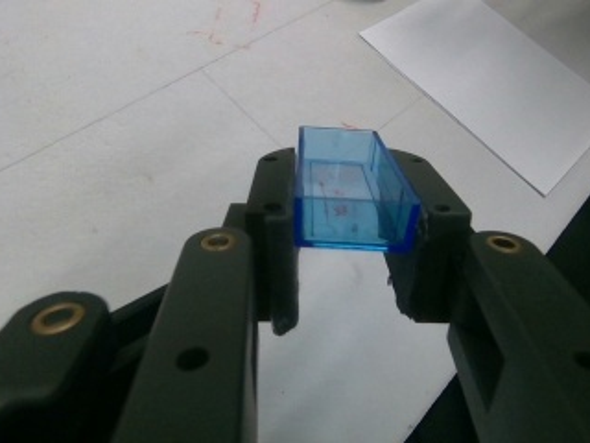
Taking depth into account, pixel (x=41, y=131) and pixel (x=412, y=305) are 19 cm apart.
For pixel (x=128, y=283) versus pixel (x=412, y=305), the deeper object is pixel (x=128, y=283).
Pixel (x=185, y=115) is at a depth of 21 cm.
